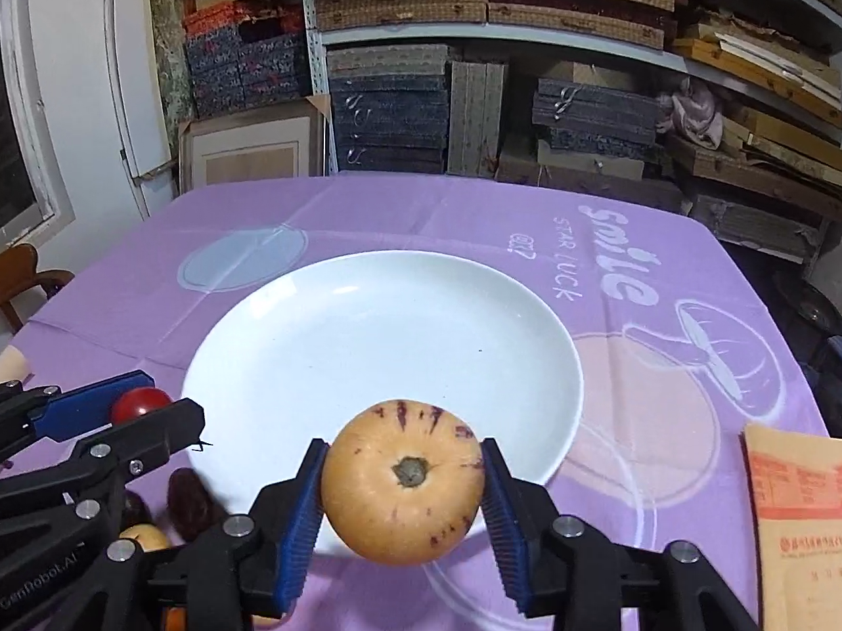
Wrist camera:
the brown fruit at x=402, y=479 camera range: 9.8 cm
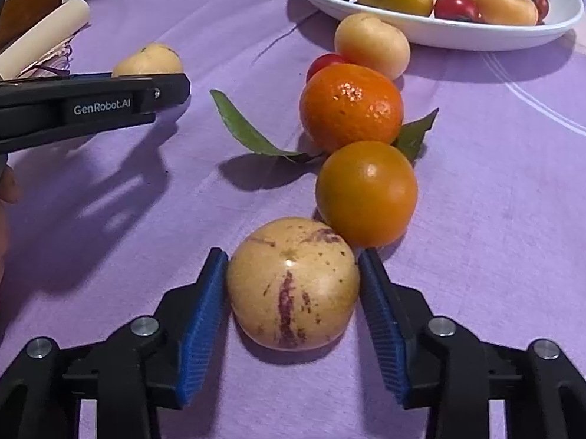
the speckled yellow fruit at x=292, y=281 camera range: 10.0 cm
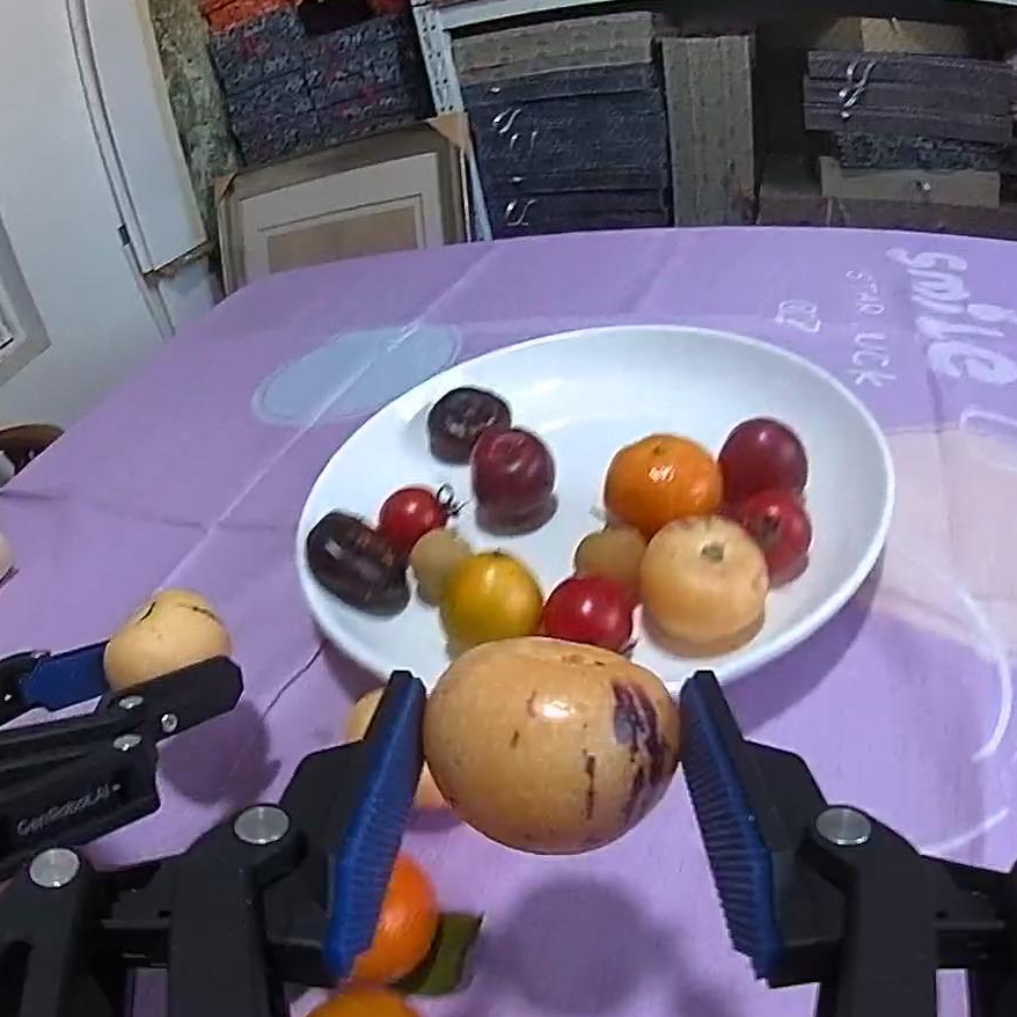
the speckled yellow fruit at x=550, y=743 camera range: 9.9 cm
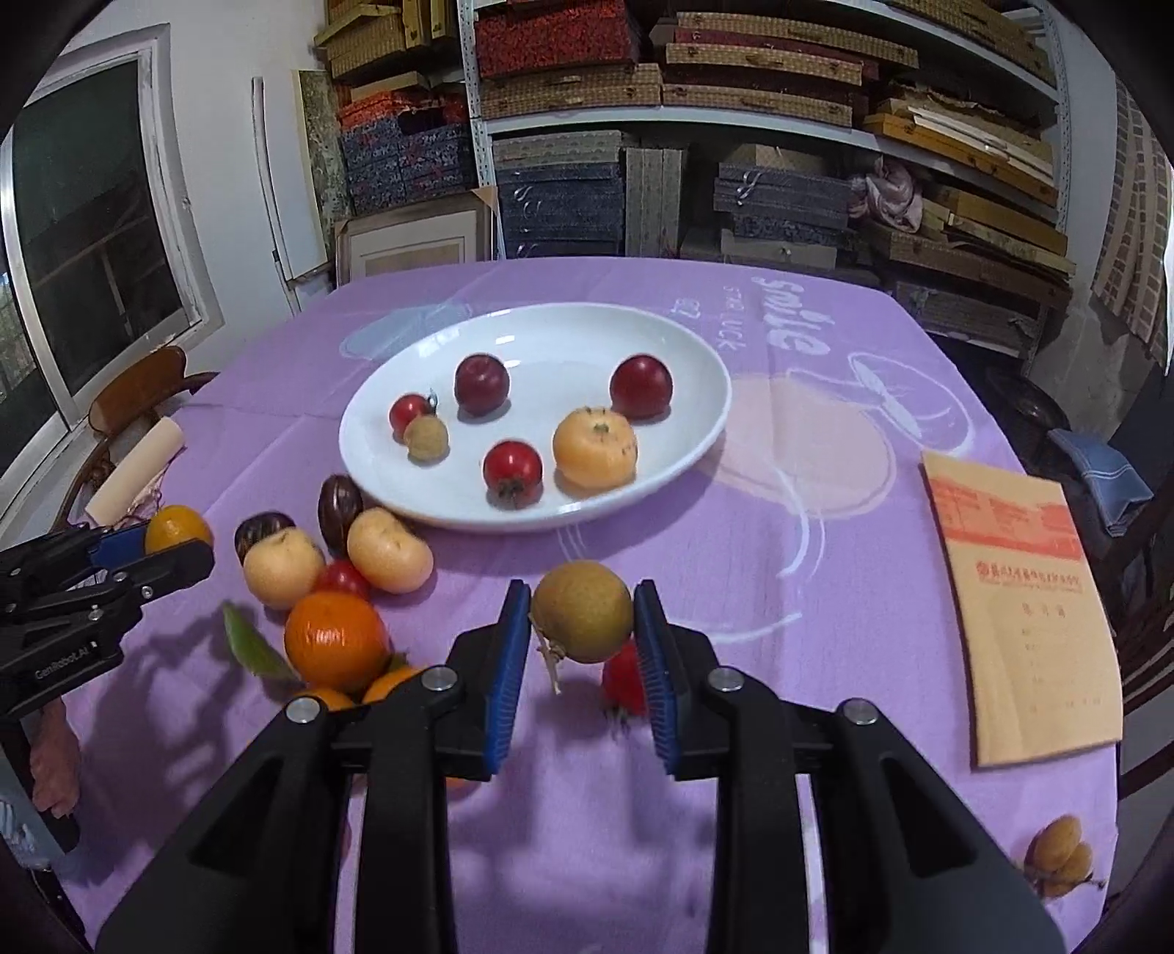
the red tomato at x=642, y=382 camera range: 26.8 cm
